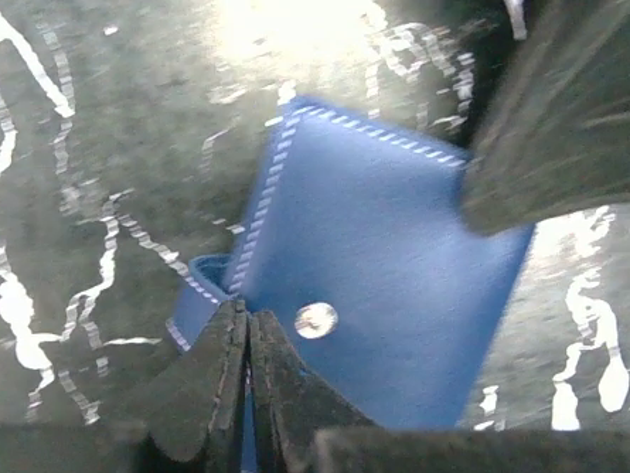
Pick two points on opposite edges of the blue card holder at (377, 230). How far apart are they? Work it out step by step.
Physical size ≈ 7.0 cm
Opposite edges: (244, 220), (501, 317)
Size in pixels = √((501 - 244)² + (317 - 220)²) = 275 px
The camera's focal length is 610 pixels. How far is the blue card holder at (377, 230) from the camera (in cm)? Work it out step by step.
Depth = focal length × physical size / size in pixels = 610 × 7.0 / 275 = 15.5 cm
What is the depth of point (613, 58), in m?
0.106
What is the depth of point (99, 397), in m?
0.193
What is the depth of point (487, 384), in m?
0.185
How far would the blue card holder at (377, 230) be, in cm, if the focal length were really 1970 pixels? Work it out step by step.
Depth = focal length × physical size / size in pixels = 1970 × 7.0 / 275 = 50.1 cm
